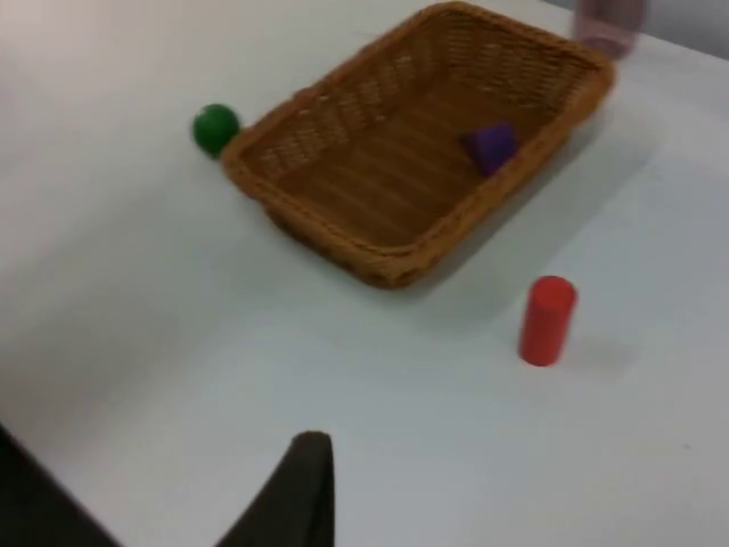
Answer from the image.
Along the camera's viewing axis, the basket at (490, 199) is 19.0 in out.
The picture puts the block at (492, 144) at a depth of 21.4 in.
When the surface at (600, 427) and the surface at (239, 60) are compared by camera distance, the farther is the surface at (239, 60).
Comparing the surface at (308, 442) with the surface at (63, 150), the object at greater depth is the surface at (63, 150).
Measured from the camera, the surface at (82, 174) is 23.8 in away.
The z-distance from the camera to the surface at (374, 486) is 16.0 in.
